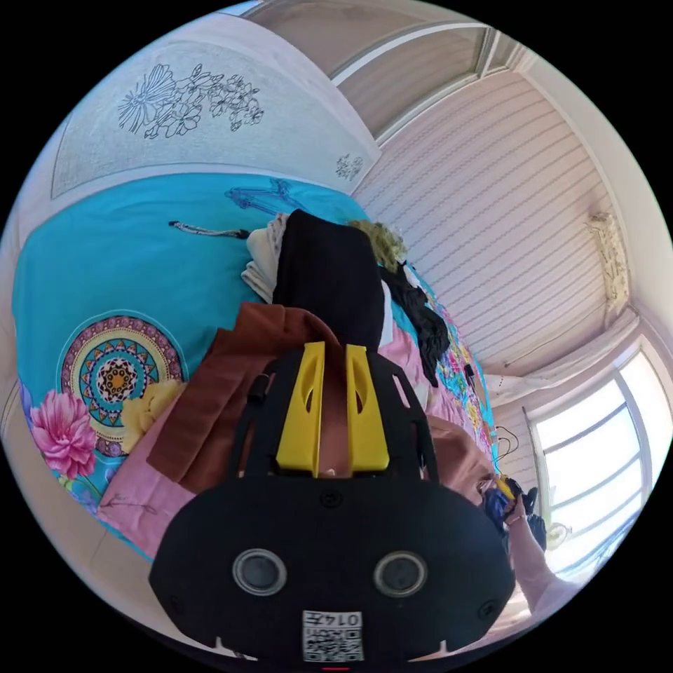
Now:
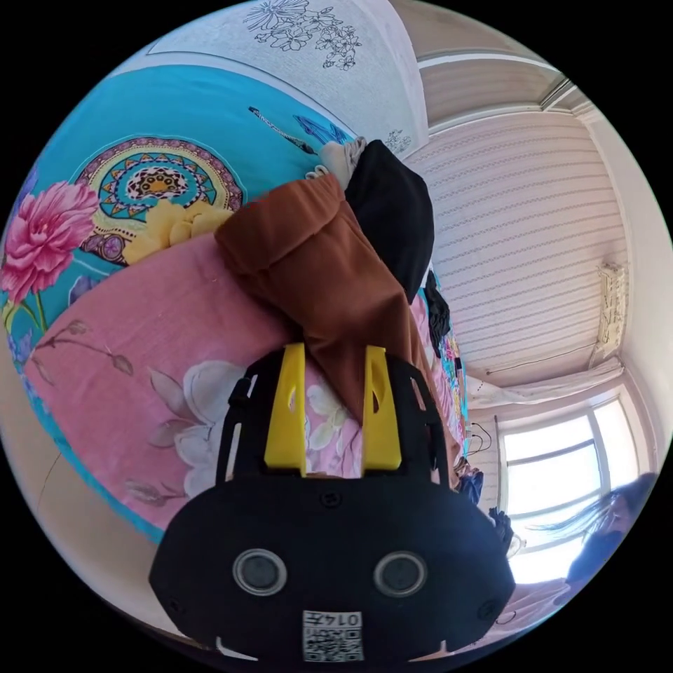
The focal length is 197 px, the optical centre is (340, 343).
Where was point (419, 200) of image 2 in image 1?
[352, 264]
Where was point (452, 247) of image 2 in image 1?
[436, 252]
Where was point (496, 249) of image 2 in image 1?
[480, 240]
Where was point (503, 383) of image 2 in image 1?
[524, 372]
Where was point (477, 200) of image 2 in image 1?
[447, 198]
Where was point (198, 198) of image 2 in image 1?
[146, 384]
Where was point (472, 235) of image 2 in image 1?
[453, 235]
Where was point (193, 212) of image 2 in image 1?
[147, 399]
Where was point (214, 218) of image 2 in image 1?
[163, 396]
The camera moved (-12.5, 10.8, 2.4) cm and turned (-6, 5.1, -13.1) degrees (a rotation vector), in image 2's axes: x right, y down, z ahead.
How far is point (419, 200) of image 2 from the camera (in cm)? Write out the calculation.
Match in image 1: (352, 264)
Lens distortion: too large to triangulate
Estimated depth ≈ 30.5 cm
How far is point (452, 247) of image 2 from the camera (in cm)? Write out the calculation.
Match in image 1: (436, 252)
Lens distortion: too large to triangulate
Estimated depth ≈ 156.1 cm
